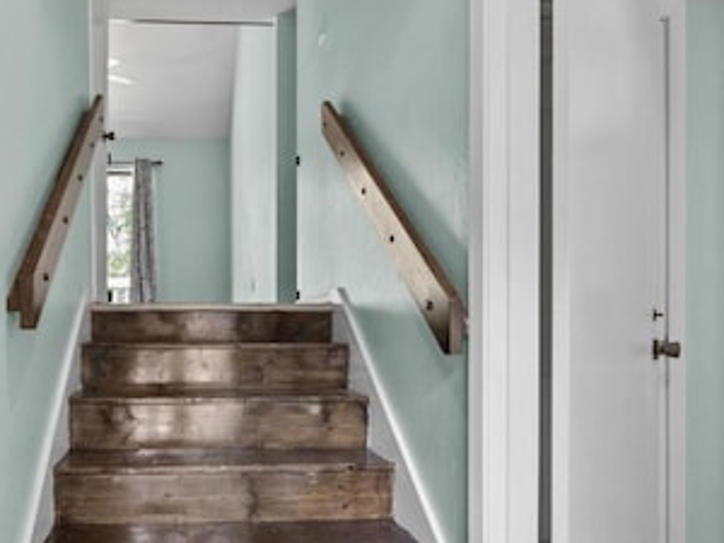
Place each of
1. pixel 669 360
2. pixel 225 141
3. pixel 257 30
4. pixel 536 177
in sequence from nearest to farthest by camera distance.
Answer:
1. pixel 536 177
2. pixel 669 360
3. pixel 257 30
4. pixel 225 141

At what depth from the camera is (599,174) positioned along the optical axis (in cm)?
207

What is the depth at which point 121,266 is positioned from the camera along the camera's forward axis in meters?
9.51

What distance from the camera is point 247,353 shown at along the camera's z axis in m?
3.01

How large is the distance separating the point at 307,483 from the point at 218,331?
999mm

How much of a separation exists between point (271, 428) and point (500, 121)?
1.31 meters

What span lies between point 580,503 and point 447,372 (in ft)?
1.36

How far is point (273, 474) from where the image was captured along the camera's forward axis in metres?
2.40

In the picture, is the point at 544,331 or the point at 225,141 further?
the point at 225,141

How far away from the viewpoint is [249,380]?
9.90 ft

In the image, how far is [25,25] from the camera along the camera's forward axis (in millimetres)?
2076

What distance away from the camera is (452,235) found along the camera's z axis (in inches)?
82.7

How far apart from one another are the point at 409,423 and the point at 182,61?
593cm

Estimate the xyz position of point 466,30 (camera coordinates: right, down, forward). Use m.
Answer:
(0.23, -0.53, 1.98)

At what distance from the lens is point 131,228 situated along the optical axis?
882cm

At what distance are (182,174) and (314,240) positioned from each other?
5.41 metres

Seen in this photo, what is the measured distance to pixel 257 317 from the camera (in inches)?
130

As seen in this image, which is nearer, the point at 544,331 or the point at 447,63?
the point at 447,63

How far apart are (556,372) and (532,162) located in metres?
0.45

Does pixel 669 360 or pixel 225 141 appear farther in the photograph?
pixel 225 141

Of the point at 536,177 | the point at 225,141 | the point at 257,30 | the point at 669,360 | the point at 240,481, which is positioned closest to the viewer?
the point at 536,177

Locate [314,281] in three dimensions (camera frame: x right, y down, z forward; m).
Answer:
(-0.23, 0.05, 4.17)

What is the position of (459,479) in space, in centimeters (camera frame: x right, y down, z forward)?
(22, 48, 201)
